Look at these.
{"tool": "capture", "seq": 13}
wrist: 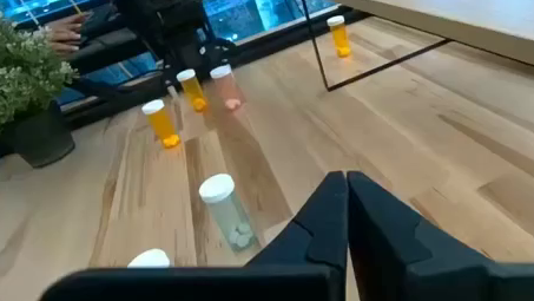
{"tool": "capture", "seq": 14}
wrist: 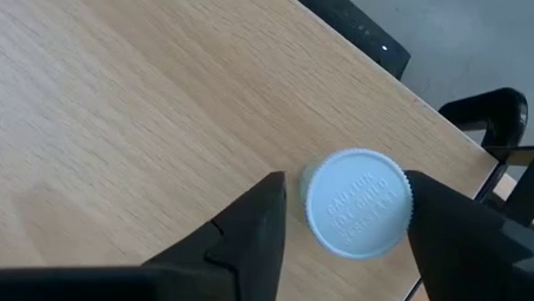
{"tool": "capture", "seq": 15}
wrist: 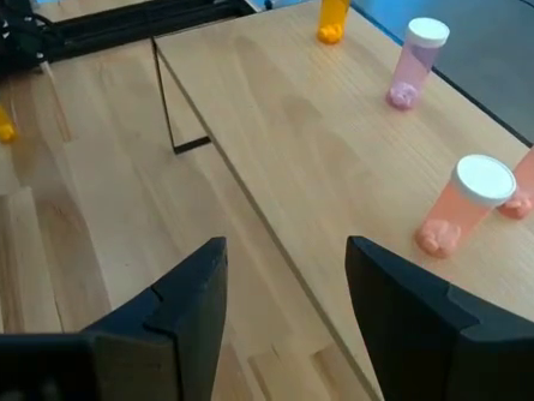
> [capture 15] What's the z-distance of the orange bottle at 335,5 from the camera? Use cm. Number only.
32.3
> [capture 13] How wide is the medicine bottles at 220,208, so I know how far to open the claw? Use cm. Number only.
2.4
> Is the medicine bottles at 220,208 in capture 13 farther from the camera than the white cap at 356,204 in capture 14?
yes
